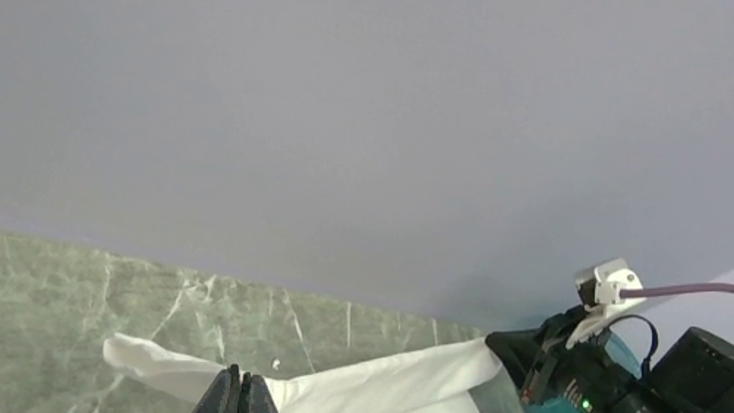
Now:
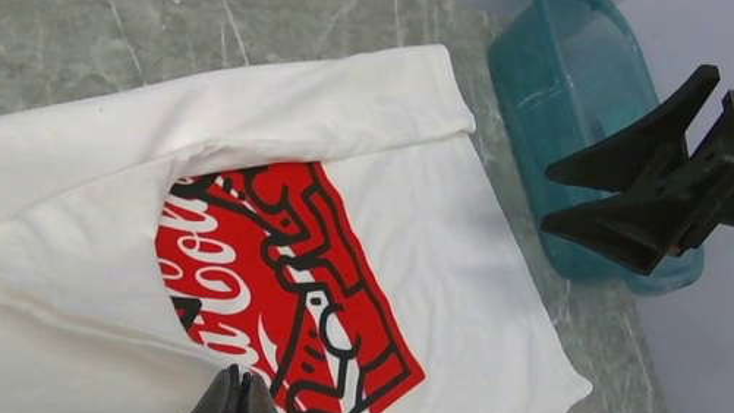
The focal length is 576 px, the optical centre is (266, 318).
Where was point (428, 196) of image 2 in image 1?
out of view
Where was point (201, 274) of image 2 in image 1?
out of view
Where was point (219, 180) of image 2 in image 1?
out of view
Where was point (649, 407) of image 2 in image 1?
out of view
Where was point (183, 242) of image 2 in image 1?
out of view
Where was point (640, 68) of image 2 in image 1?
hidden
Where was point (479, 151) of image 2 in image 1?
out of view
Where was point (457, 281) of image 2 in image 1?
out of view
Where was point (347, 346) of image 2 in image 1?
out of view
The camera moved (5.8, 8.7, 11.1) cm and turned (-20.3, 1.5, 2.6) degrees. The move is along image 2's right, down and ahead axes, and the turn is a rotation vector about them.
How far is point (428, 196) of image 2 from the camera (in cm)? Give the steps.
Match in image 1: out of view, so can't triangulate
Depth by eye ≈ 52.9 cm
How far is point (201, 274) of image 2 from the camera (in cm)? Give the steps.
Match in image 1: out of view, so can't triangulate
Depth by eye ≈ 37.1 cm
